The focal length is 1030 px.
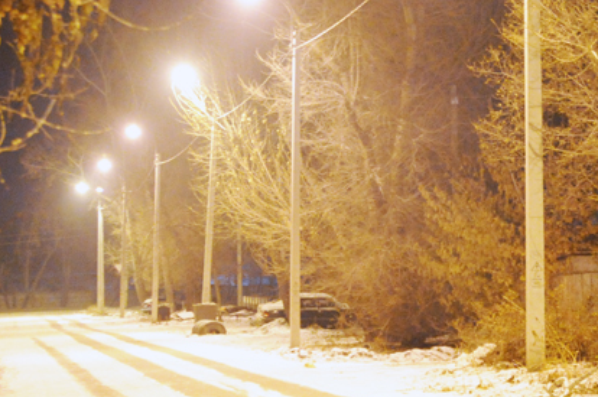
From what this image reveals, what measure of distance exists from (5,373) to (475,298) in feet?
32.5

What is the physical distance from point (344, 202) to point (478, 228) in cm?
691

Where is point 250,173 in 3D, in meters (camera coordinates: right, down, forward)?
(-1.33, -0.72, 30.10)

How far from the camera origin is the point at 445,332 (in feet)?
83.4

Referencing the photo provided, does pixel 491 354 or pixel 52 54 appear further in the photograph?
pixel 491 354

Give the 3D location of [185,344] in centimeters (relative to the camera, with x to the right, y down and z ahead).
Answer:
(-325, 428, 3156)

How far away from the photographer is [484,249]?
2008 cm

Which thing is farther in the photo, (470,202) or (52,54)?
(470,202)

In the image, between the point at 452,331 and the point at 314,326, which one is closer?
the point at 452,331

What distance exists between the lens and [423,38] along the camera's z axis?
26980 millimetres

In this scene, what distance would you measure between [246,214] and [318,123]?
4.04 meters

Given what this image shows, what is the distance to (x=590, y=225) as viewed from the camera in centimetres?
1877

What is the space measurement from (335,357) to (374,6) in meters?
9.49

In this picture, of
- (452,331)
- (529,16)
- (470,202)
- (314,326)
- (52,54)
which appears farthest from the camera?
(314,326)

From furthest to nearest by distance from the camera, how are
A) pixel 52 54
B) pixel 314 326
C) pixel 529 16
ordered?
pixel 314 326
pixel 529 16
pixel 52 54

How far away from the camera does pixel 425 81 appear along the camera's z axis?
87.9 ft

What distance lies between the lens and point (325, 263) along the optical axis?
2753 centimetres

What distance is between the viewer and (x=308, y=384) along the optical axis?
1771 centimetres

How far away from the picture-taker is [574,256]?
1870cm

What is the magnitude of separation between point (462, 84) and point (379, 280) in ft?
19.0

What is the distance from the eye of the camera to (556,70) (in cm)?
1672

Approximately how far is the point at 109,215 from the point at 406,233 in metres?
49.7

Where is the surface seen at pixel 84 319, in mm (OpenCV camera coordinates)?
(-11902, 6801, 61453)
